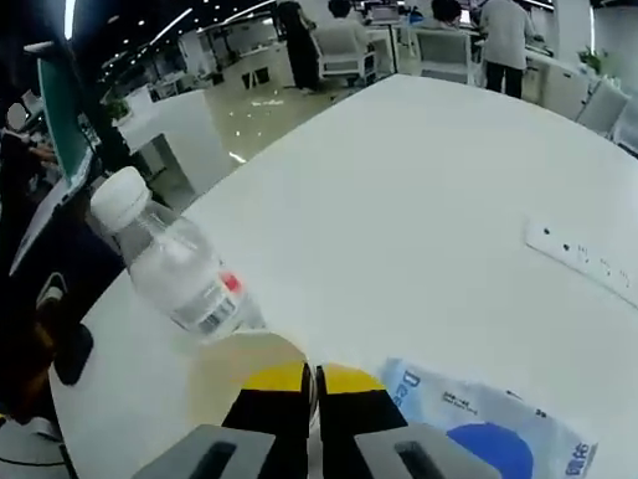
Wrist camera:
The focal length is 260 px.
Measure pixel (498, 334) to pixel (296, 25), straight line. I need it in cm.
about 342.8 cm
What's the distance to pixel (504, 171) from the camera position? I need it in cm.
about 31.2 cm
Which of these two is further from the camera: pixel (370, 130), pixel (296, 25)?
pixel (296, 25)
